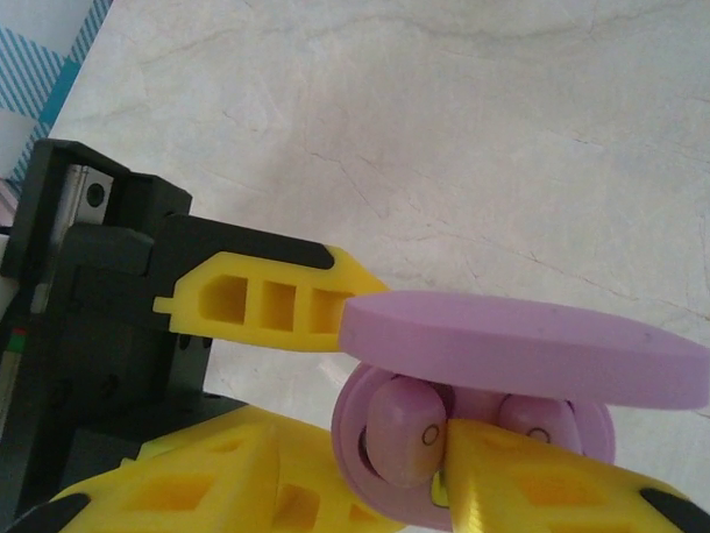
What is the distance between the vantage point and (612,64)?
28.7 cm

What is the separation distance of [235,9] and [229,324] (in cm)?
42.5

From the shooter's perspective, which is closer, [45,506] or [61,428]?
[45,506]

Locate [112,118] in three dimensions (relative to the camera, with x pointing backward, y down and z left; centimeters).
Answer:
(-49.3, -16.1, 26.4)

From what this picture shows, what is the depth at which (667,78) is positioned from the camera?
0.273 m

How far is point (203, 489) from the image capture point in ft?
0.228

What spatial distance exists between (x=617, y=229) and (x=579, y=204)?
27 mm

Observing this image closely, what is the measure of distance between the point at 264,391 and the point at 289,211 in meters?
0.151

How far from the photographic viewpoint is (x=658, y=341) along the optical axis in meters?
0.067

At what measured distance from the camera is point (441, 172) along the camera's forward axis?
1.076ft

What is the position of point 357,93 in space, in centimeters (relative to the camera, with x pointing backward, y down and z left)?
(-36.4, -13.7, -0.2)

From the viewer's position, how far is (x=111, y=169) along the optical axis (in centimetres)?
11.7

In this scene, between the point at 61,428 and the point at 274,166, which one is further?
the point at 274,166

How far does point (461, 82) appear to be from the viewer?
32.8 centimetres

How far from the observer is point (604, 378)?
6.1 centimetres

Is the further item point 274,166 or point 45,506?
point 274,166

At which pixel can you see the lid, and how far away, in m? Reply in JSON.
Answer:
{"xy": [520, 345], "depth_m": 0.060}

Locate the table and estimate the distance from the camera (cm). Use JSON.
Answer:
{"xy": [473, 130], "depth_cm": 32.1}

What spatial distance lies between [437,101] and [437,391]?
0.935ft

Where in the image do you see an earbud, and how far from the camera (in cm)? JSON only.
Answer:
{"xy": [400, 438], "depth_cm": 8.7}
